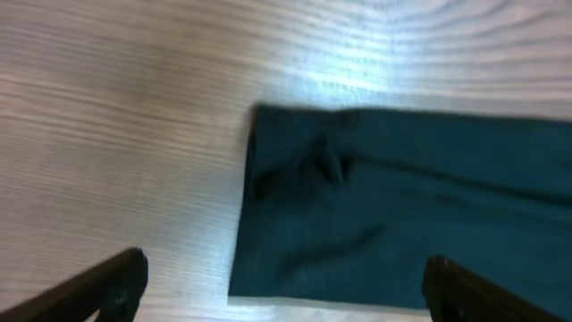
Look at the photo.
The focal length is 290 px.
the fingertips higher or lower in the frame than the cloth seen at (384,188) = Lower.
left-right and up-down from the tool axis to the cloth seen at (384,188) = Right: 0.08 metres, then down: 0.05 metres.
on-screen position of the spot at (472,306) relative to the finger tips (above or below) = Below.
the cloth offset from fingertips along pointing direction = 0.13 metres.
